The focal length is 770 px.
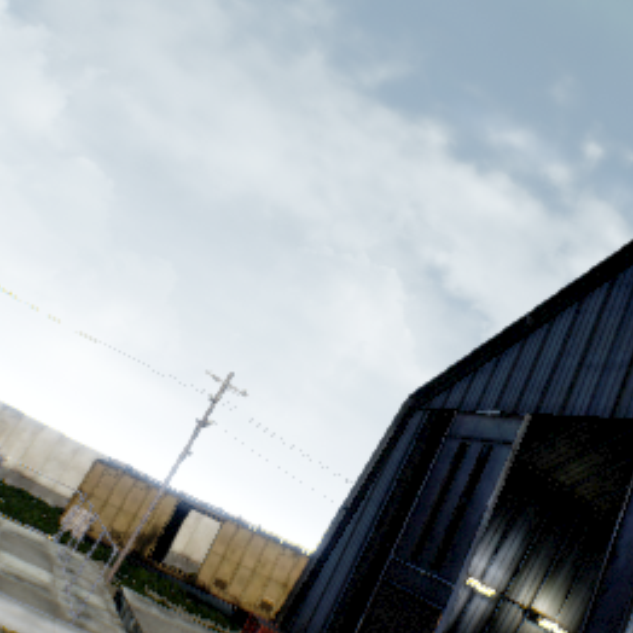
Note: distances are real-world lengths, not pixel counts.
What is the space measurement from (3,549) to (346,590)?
12.0m

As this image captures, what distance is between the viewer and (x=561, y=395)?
936 inches

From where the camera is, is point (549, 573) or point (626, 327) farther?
point (549, 573)

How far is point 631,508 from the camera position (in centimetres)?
1849

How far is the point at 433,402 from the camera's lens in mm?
31504

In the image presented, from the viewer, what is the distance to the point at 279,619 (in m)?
33.0

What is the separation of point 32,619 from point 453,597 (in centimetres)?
1129

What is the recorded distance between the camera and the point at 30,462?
49214 millimetres

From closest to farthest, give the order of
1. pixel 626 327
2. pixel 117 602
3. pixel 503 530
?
pixel 626 327 < pixel 117 602 < pixel 503 530

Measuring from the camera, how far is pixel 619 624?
1718cm

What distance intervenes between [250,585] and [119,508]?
7.95 meters

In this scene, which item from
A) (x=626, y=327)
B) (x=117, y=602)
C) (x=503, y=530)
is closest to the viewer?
(x=626, y=327)

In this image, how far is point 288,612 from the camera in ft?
108

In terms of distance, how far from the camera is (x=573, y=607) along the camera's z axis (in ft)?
118

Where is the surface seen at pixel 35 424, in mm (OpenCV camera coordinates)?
(-15743, 5764, 49389)

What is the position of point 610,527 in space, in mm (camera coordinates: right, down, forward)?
(13647, 9479, 35390)

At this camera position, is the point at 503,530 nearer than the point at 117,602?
No

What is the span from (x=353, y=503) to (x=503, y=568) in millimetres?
7695

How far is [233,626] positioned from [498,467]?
67.7 ft

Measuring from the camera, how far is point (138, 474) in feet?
152

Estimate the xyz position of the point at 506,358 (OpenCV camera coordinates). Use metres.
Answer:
(7.13, 1.45, 28.06)

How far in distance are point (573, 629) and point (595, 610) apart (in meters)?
20.1
